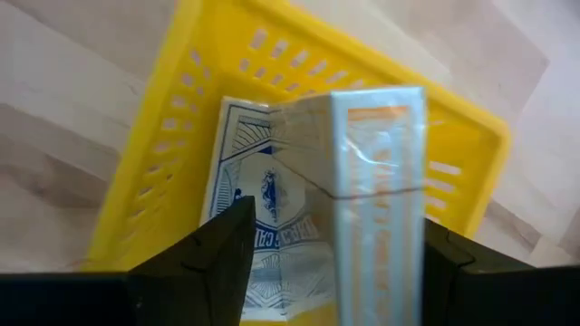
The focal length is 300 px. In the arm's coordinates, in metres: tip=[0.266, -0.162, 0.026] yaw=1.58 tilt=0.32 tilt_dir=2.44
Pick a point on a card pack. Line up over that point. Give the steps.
Card pack: at (376, 189)
Where the gripper would land: (317, 211)
Gap right in the image ≈ -0.006 m, after correcting for the viewing angle (in raw pixels, the point is right of the landing spot)
Gap up in the image ≈ 0.019 m
Image right, in the arm's axes = (cos(yaw), sin(yaw)) = (cos(1.58), sin(1.58)) = (-0.009, 1.000)
Image up, in the arm's axes = (-sin(yaw), cos(yaw)) = (-1.000, -0.009)
Move = gap right × image right + gap up × image up = -0.006 × (-0.009, 1.000) + 0.019 × (-1.000, -0.009) = (-0.019, -0.006) m
Goal = tip + move = (0.266, -0.162) + (-0.019, -0.006) = (0.247, -0.168) m
Length of the move = √((-0.019)² + (-0.006)²) = 0.01992 m
Already lined up (within 0.02 m)? 0.01992 < 0.02, so yes
